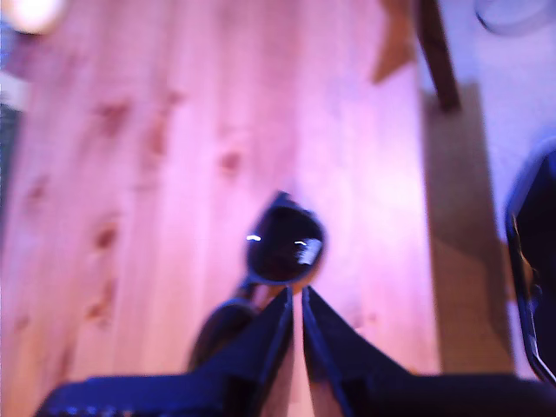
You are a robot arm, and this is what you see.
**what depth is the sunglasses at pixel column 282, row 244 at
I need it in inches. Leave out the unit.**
10.5

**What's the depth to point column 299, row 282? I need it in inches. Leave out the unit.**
10.4

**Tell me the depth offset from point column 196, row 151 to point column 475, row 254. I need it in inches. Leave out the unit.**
20.6

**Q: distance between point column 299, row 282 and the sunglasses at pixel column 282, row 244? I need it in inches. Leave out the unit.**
1.1

